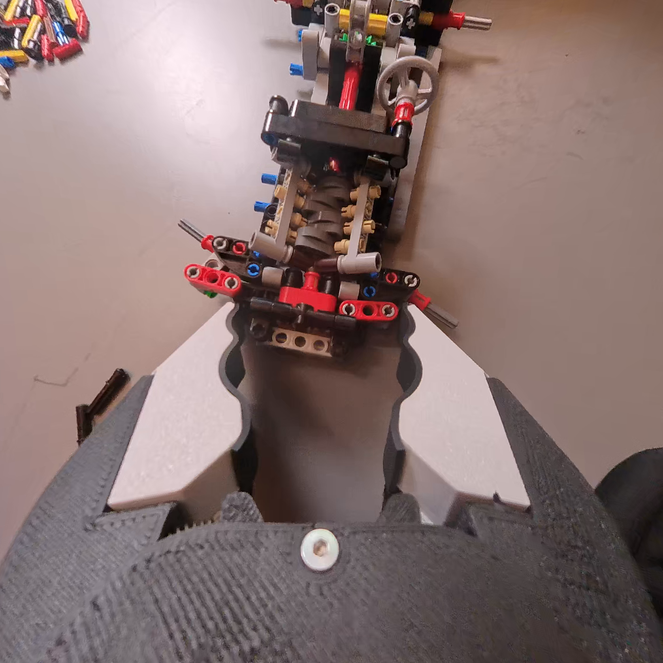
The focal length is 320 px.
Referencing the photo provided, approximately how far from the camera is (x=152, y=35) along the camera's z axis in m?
0.19

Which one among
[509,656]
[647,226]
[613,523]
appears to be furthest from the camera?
[647,226]

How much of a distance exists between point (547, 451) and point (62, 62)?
0.31 meters

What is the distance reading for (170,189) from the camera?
0.17m

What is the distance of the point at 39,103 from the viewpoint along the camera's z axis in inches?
7.16

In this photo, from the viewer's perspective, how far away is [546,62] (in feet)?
0.61

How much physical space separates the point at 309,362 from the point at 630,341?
14.9cm

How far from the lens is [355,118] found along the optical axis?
126 millimetres

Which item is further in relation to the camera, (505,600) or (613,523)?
(613,523)

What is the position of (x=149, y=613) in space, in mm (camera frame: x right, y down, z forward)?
(-25, 38, 43)

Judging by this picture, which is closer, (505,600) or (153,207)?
(505,600)

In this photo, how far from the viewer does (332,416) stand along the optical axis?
146 millimetres

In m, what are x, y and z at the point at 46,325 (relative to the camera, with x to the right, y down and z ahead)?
(-0.142, -0.003, 0.155)

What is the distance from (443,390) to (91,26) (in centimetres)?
29.3

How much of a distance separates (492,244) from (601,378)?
7.9 centimetres

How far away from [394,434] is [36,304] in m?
0.19

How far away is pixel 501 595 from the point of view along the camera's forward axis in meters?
0.05

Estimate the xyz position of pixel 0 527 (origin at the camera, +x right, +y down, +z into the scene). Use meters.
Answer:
(-0.145, 0.086, 0.135)

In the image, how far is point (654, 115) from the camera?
6.99 inches

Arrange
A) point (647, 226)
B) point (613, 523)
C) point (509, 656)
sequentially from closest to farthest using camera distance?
point (509, 656), point (613, 523), point (647, 226)

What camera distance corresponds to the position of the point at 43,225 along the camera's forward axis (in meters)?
0.17
